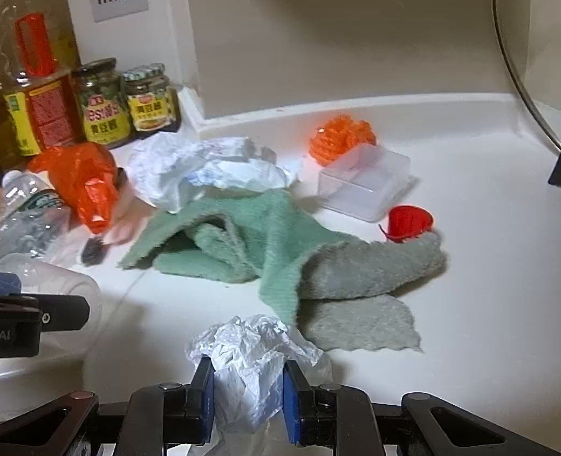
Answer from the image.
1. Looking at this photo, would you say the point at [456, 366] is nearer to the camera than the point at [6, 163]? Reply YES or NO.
YES
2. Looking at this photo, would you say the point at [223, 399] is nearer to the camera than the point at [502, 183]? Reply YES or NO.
YES
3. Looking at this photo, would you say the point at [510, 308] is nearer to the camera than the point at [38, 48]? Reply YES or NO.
YES
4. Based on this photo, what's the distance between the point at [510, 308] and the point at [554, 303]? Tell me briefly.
Around 42mm.
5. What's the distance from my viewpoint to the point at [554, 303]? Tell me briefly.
The point at [554, 303] sits about 241mm away.
